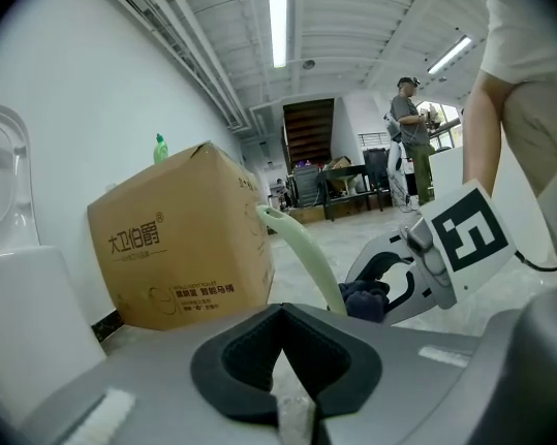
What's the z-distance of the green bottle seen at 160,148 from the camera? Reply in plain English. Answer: About 0.57 m.
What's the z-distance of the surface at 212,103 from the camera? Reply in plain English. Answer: About 2.39 m.
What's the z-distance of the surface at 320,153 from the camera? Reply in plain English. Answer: About 4.43 m.
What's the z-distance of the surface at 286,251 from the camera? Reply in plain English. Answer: About 1.43 m.
